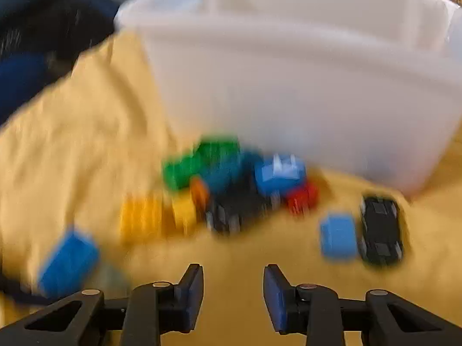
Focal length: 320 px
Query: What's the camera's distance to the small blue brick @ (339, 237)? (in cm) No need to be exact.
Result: 21
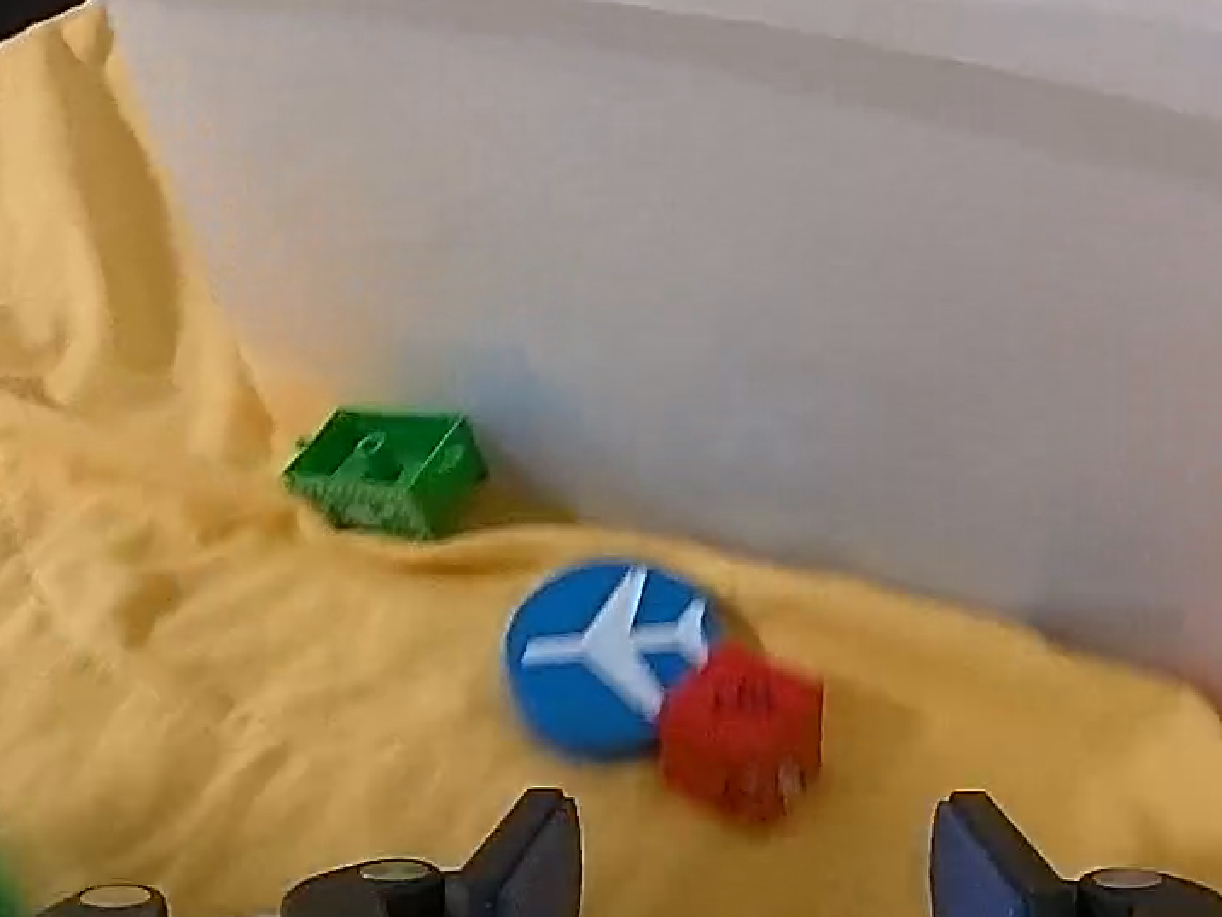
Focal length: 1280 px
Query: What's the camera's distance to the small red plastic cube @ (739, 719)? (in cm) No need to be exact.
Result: 20
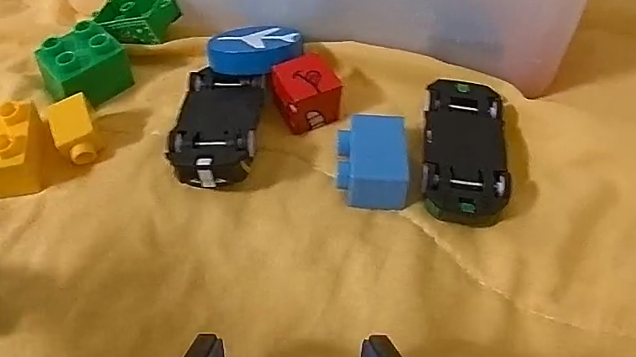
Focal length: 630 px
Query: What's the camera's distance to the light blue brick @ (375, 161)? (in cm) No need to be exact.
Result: 20
